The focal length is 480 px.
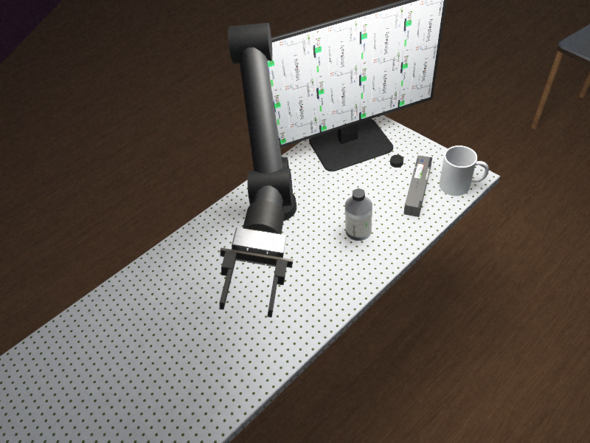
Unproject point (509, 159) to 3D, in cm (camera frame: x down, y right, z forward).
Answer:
(-29.7, 103.4, 233.2)

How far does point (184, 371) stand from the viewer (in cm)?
106.1

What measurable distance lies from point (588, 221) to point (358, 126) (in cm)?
122.6

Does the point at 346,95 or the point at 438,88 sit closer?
the point at 346,95

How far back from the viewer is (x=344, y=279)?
1169mm

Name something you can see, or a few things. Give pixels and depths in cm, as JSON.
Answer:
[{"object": "cap", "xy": [397, 161], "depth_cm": 138.2}, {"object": "bottle", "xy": [358, 215], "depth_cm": 116.2}, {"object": "box", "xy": [417, 186], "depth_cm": 128.5}, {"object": "monitor", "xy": [354, 78], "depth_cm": 128.9}]

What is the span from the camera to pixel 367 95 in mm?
1347

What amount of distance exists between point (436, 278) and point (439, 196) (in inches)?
29.14

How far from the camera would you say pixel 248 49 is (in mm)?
960

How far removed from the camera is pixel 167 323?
1141mm

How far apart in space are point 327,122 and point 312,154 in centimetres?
12.6

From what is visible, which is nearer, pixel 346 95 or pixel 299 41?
pixel 299 41

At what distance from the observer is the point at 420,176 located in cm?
130.6

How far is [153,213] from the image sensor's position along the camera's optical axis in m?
2.344

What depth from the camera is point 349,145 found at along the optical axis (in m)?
1.455

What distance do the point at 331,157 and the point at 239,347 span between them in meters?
0.628

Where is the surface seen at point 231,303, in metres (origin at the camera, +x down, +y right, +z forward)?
(0.197, -0.153, 1.158)
